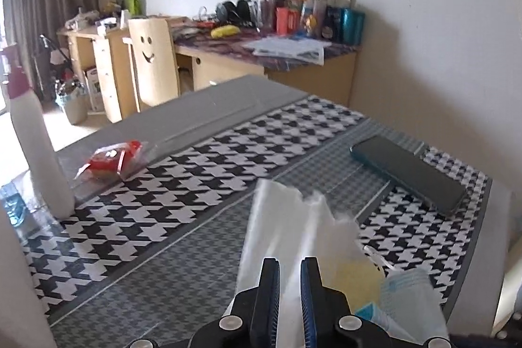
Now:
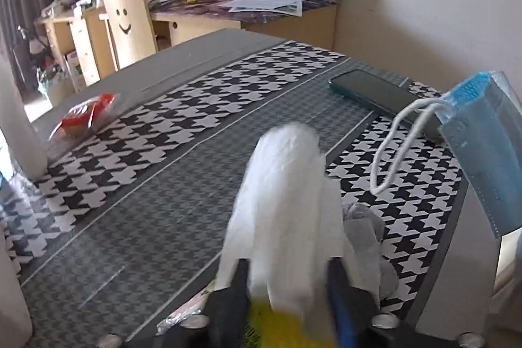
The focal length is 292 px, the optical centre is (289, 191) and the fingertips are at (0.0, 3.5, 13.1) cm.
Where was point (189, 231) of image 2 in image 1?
[219, 297]
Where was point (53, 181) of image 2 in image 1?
[81, 225]
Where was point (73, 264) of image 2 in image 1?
[105, 314]
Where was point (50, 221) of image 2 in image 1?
[79, 266]
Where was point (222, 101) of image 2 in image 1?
[249, 162]
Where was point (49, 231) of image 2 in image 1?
[79, 278]
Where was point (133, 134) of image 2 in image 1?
[161, 187]
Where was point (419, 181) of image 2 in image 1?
[427, 256]
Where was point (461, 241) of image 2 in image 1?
[467, 295]
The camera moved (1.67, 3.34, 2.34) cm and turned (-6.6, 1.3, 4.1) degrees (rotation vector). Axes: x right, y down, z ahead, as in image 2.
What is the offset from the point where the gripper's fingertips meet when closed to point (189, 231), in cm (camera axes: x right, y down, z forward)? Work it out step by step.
Same point in image 1: (219, 297)
Lens distortion: too large to triangulate
Depth by eye ≈ 19.9 cm
Right of the camera ≈ -7.1 cm
Down from the camera ≈ 2.9 cm
Offset = (right, down, depth) - fingertips = (-7.1, 2.9, 19.9) - (0.0, 3.5, 13.1) = (-7.1, -0.6, 6.8) cm
Between the fingers? no
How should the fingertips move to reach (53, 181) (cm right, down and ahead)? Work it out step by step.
Same point in image 1: (81, 225)
Lens distortion: too large to triangulate
Depth by eye ≈ 22.6 cm
Right of the camera ≈ -24.0 cm
Down from the camera ≈ -1.1 cm
Offset = (right, down, depth) - fingertips = (-24.0, -1.1, 22.6) - (0.0, 3.5, 13.1) = (-24.0, -4.6, 9.5) cm
Between the fingers? no
